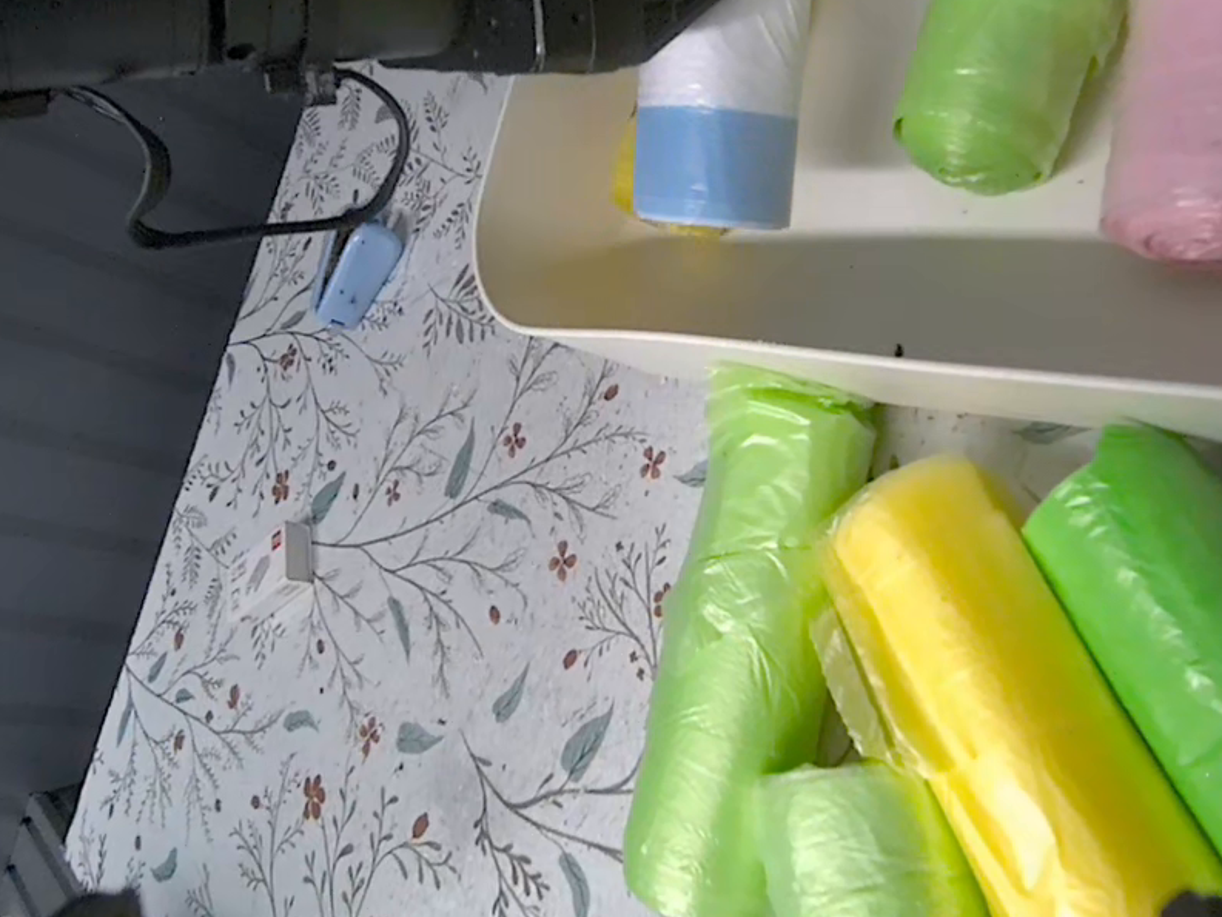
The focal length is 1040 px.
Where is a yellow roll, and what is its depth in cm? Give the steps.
Pixel: (1000, 720)
Opposite edges: (951, 825), (1128, 721)
Apparent size = √((1128 − 951)² + (825 − 721)²) = 205 px
Physical size ≈ 4.4 cm
Distance from the camera = focal length × physical size ÷ apparent size = 1040 × 4.4 ÷ 205 = 22.3 cm
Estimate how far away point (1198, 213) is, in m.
0.238
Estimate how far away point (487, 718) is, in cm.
41.1
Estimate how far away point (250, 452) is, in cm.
60.2
